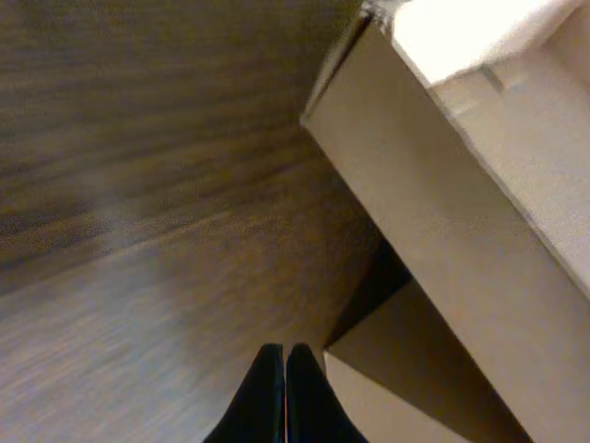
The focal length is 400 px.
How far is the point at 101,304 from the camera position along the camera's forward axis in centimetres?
10.3

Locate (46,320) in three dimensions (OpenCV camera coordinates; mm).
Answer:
(-60, 24, 95)

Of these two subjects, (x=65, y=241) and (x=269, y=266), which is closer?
(x=65, y=241)

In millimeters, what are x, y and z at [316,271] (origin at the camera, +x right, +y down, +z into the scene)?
(8, 20, 157)

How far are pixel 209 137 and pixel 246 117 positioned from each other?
1.4 centimetres

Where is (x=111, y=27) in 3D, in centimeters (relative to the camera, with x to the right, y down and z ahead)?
(-4.2, -4.4, 9.0)

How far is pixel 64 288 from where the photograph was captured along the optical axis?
0.314ft

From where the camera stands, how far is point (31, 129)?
0.275 feet

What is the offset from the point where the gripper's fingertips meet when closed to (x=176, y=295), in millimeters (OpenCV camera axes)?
(-34, -12, 22)

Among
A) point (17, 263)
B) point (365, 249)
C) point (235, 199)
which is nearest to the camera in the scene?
point (17, 263)

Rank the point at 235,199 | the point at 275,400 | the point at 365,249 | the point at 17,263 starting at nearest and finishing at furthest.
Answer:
1. the point at 275,400
2. the point at 17,263
3. the point at 235,199
4. the point at 365,249

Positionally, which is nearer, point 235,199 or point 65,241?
point 65,241

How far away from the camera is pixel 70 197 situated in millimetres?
92

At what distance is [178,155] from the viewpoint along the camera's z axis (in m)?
0.108

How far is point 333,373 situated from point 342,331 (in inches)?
0.74

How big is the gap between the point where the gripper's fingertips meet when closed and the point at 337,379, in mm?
82

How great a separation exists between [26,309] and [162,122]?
5.5 centimetres

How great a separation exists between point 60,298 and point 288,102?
0.279ft

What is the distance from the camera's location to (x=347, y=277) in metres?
0.172

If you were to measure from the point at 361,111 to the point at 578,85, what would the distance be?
0.631ft

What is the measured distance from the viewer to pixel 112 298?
4.11 inches

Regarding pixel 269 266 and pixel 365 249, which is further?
pixel 365 249

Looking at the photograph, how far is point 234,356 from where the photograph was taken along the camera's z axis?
13.8cm

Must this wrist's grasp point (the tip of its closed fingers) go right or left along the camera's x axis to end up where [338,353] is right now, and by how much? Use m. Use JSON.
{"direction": "right", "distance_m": 0.020}

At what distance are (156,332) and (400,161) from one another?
0.272 ft

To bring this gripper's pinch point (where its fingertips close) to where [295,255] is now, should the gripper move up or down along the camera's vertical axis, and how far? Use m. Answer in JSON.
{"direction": "up", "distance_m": 0.022}

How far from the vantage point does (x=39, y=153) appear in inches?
3.38
